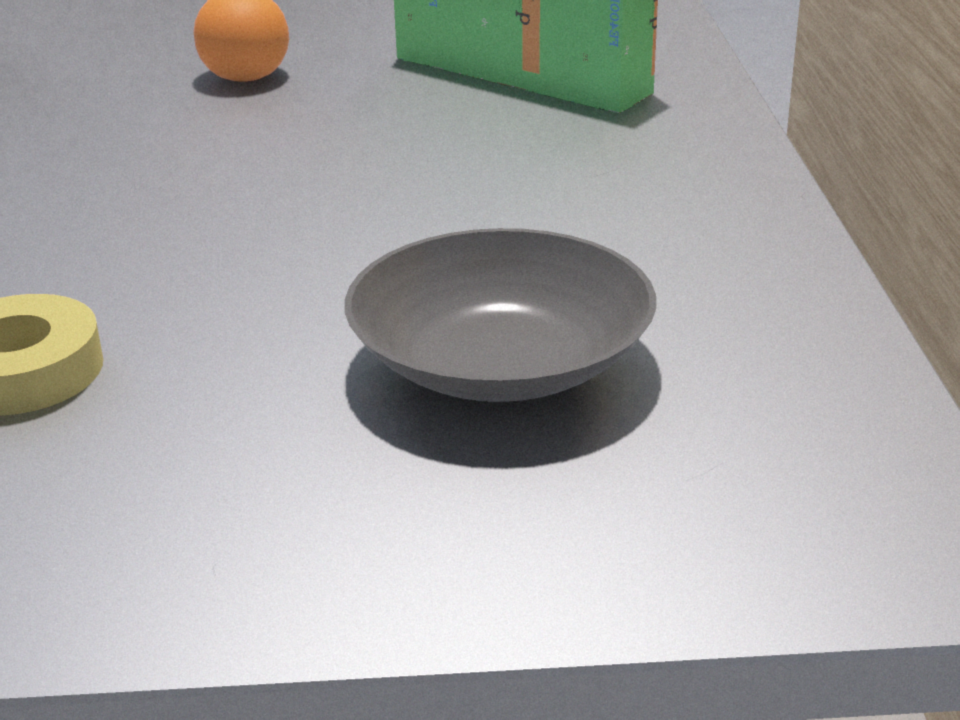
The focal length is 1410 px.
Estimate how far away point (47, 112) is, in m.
0.88
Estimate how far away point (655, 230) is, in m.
0.72
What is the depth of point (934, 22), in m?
1.28
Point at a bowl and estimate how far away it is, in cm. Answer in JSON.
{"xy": [500, 311], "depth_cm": 64.2}
